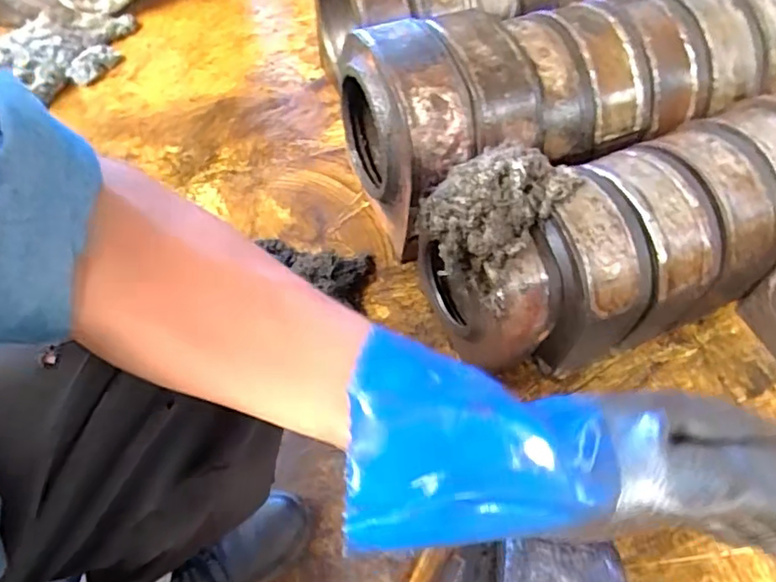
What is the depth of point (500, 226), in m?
0.635
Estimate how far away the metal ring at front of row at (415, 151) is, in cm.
87.7
